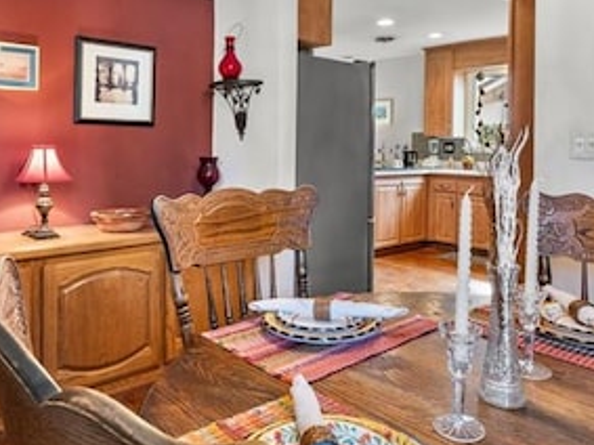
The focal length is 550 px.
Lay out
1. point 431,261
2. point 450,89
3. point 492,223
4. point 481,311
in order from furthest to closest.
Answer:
1. point 450,89
2. point 431,261
3. point 481,311
4. point 492,223

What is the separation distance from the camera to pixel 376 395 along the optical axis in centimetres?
99

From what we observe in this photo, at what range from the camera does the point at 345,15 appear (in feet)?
16.8

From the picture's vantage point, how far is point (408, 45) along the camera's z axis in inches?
266

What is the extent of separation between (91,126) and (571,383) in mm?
2571

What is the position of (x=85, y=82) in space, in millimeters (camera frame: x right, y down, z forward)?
(-1130, -754, 2803)

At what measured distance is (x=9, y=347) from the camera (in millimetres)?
476

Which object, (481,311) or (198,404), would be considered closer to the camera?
(198,404)

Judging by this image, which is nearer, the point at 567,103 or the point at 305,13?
the point at 567,103

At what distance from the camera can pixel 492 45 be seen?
639 centimetres

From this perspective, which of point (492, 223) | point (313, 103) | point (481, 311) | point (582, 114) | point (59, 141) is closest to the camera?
point (492, 223)

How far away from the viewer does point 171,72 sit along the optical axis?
3.16m

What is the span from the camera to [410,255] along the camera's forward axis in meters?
5.98

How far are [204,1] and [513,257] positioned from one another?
9.36ft

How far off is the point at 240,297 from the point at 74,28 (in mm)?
1944

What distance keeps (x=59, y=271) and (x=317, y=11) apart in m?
2.12

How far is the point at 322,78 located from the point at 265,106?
0.45 metres

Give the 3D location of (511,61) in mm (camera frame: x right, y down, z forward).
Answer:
(1229, -938, 3069)

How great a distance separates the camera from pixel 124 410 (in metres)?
0.36

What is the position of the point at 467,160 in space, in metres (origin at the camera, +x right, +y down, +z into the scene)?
(2.05, -0.79, 6.64)

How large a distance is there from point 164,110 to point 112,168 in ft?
1.55

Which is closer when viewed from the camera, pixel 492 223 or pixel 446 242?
pixel 492 223

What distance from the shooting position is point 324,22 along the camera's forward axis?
3.31 meters
